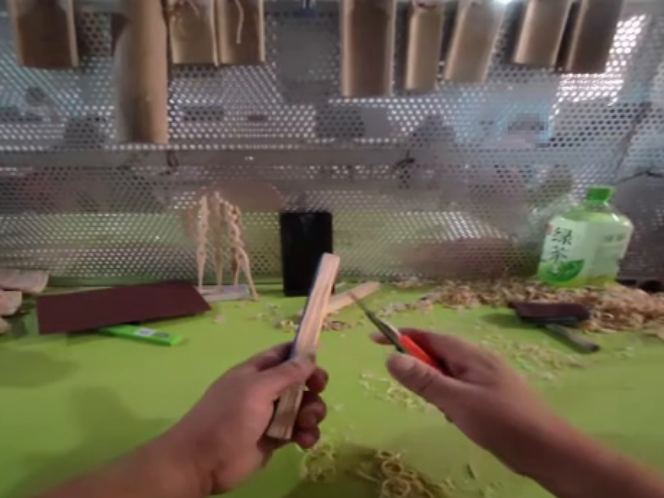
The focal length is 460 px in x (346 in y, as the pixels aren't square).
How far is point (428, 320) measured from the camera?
2.113ft

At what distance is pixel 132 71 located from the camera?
0.550m

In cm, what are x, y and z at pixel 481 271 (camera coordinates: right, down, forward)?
(25.5, 5.4, 83.6)

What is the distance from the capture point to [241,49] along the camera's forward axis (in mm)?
590

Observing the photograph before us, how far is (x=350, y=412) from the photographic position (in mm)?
415

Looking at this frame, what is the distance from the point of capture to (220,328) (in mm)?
586

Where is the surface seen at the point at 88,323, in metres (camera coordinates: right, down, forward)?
(-0.332, 0.133, 0.580)

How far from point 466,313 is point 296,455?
389mm

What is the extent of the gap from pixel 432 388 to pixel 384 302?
0.411 metres

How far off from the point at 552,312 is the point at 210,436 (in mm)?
518

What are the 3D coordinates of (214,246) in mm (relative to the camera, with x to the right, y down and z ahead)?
(-182, -5, 694)

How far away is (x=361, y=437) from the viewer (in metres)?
0.383

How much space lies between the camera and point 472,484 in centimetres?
33.7

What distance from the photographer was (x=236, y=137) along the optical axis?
487.9cm

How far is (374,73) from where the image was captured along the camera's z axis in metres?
0.632
